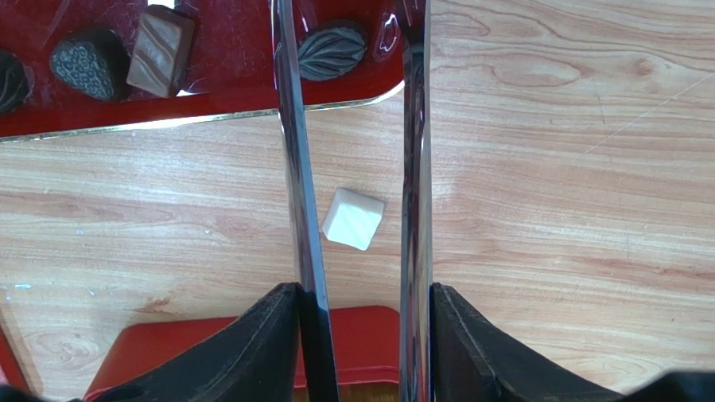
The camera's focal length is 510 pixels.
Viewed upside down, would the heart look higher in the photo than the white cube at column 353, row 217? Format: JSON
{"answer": "no"}

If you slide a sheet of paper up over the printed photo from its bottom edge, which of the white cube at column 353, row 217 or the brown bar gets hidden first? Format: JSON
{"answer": "the white cube"}

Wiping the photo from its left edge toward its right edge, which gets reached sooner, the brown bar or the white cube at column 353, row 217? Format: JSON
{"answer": "the brown bar"}

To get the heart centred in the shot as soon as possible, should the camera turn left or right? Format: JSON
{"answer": "left"}

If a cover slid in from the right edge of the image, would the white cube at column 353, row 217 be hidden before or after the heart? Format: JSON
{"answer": "before"}

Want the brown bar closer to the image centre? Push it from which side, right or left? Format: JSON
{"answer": "left"}

